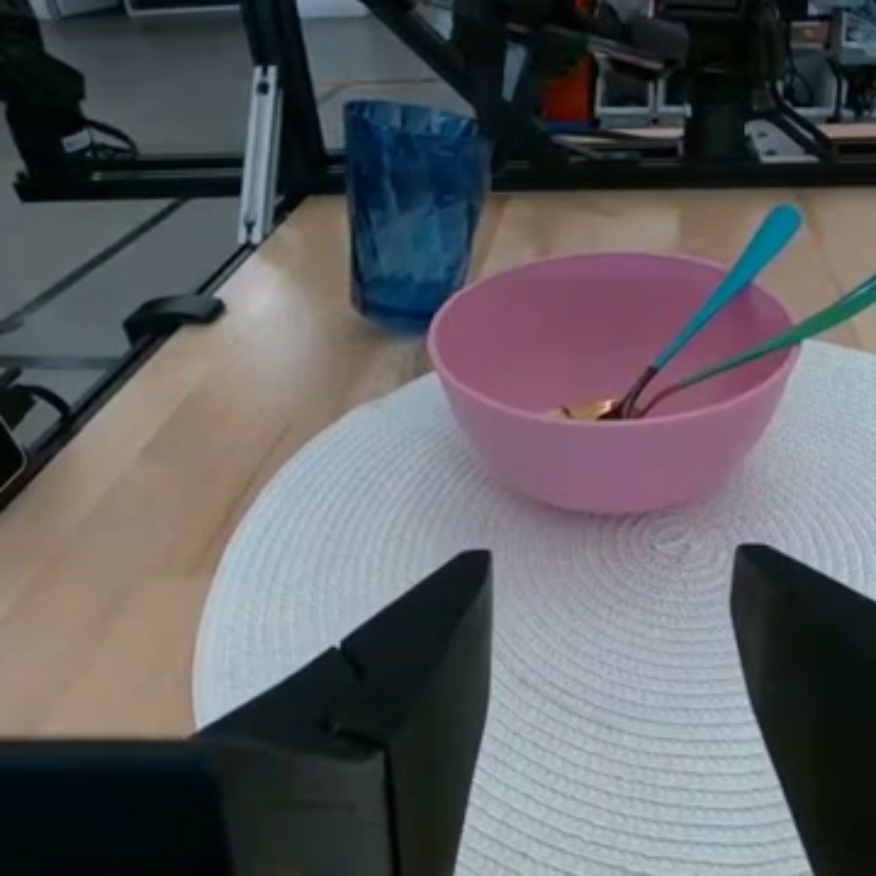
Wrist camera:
Prompt: Please give the horizontal and the vertical move that line up the jaws with the green handle at x=840, y=310.
[A] right: 10.1 cm and up: 0.0 cm
[B] left: 10.1 cm and up: 0.0 cm
Response: A

Prompt: Is the tool tip left of the teal handle at x=740, y=264?
[A] Yes
[B] No
Response: A

Prompt: Along the approach vector, what's the offset from the TCP to the teal handle at x=740, y=264?
[A] 13.5 cm
[B] 25.9 cm
Response: B

Prompt: vertical distance from gripper axis to the teal handle at x=740, y=264 (tool frame)?
Response: Up: 0.7 cm.

Prompt: How much farther forward along the approach axis is the green handle at x=840, y=310 than the fingertips?
[A] 12.4 cm
[B] 29.0 cm
[C] 18.9 cm
Response: C

